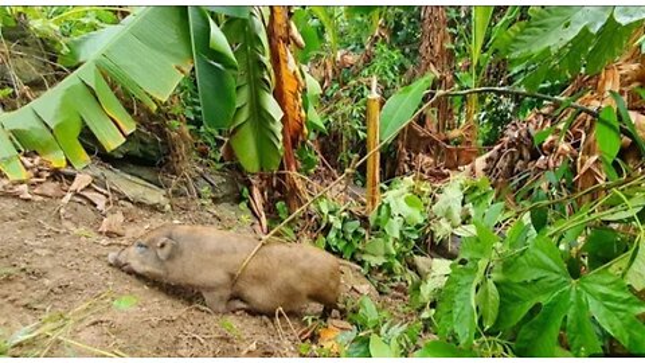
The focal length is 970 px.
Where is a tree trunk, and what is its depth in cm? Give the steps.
Position in the image: (286, 101)
Edge pixels: (278, 7), (294, 209)
Size in pixels = sqrt((294 - 278)**2 + (209 - 7)**2) = 203 px
Actual size ~ 98.4 cm
Distance from the camera = focal length * actual size / size in pixels = 970 * 98.4 / 203 = 470.2 cm
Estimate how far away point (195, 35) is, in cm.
318.0
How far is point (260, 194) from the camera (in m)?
5.55
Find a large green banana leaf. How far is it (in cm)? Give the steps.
Position in the image: (254, 98)
Edge pixels: (251, 11), (261, 170)
Size in pixels = sqrt((261 - 251)**2 + (170 - 11)**2) = 159 px
Actual size ~ 67.7 cm
Distance from the camera = focal length * actual size / size in pixels = 970 * 67.7 / 159 = 413.0 cm
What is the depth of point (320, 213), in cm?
560.0
